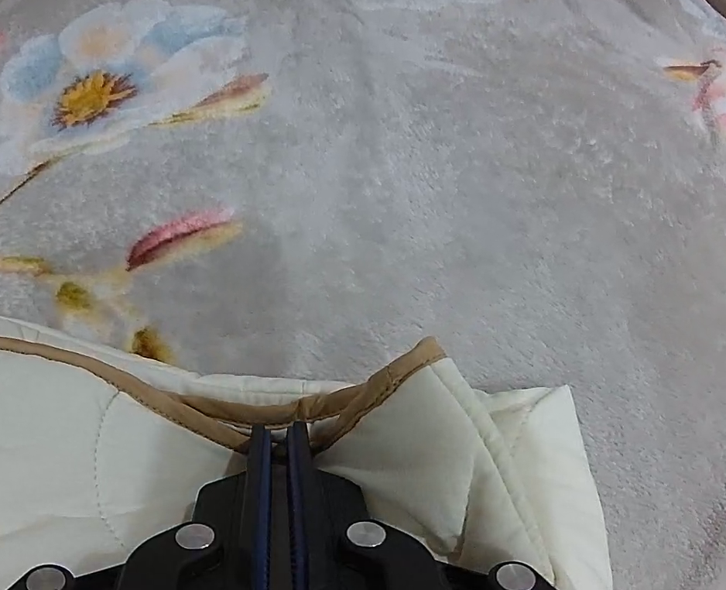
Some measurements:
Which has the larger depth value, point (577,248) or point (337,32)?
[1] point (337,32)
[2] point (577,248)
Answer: 1
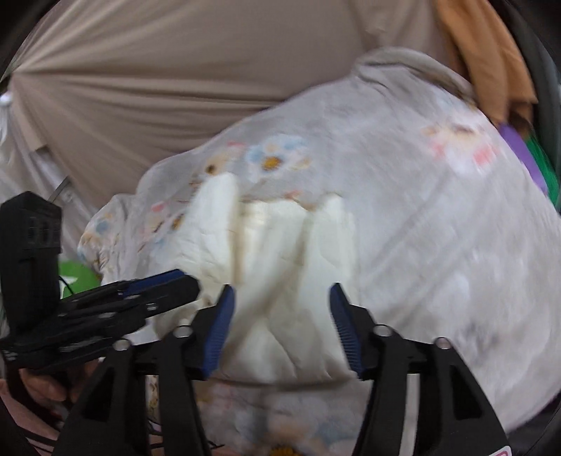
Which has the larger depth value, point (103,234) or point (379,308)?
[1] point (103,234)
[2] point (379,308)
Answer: 1
